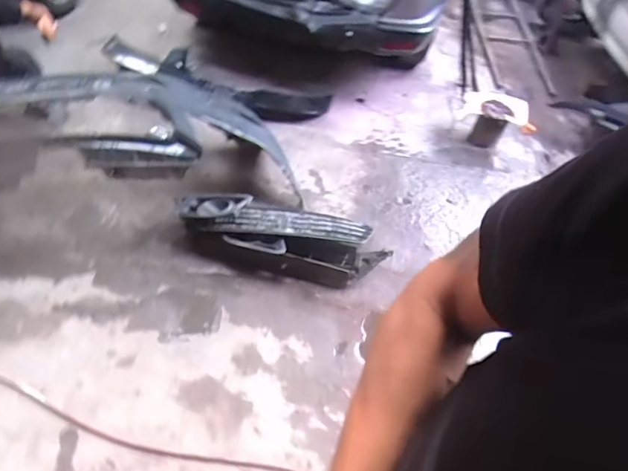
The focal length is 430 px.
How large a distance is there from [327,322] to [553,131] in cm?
167.3

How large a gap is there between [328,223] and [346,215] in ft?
0.495

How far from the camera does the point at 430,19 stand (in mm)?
2130

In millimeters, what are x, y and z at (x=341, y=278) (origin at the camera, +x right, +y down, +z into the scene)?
(106, 167, 1699)

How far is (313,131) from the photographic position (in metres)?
2.233

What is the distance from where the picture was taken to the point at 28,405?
1284 millimetres

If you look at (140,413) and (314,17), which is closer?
(140,413)

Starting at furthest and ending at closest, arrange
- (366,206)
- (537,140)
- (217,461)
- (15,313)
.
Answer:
(537,140) > (366,206) > (15,313) > (217,461)

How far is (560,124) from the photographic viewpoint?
2.373m

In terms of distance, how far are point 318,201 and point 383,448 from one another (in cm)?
158.4

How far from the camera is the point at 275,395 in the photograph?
4.614ft

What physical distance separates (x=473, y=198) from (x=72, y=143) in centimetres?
165.6

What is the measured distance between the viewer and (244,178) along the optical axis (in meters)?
2.189

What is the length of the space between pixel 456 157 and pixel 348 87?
0.754 metres

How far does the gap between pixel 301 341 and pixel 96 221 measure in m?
0.976

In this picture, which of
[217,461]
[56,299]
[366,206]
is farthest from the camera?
[366,206]

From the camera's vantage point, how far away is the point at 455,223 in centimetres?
193.5

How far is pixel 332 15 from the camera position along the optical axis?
210.2cm

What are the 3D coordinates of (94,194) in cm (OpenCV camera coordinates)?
(-93.1, -17.5, 178.3)

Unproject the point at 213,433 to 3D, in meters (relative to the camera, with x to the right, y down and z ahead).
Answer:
(-0.308, 0.608, 1.313)

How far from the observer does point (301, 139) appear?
2.191m

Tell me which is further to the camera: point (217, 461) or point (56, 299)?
point (56, 299)

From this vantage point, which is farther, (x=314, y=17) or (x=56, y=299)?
(x=314, y=17)
